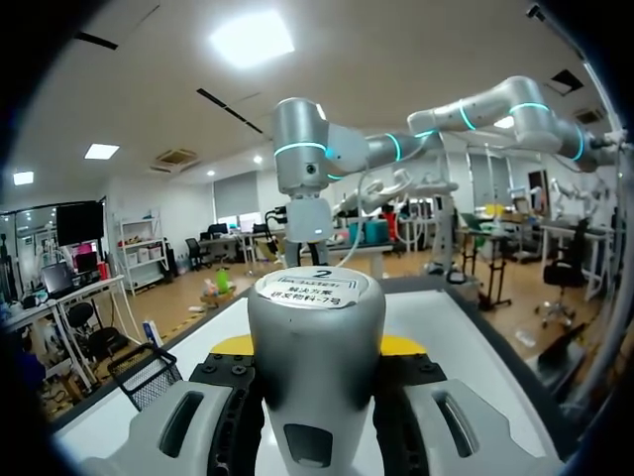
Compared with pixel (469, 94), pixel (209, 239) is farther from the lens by 3.25 metres.
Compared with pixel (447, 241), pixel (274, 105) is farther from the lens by 0.52 metres.
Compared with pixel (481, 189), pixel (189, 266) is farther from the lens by 1.09 metres.
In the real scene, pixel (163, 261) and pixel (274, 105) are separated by 4.11 metres, point to point.
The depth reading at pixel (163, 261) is 3.89 metres.
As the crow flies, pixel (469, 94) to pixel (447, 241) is 2.27 metres.
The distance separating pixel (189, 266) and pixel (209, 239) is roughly 0.92 metres.
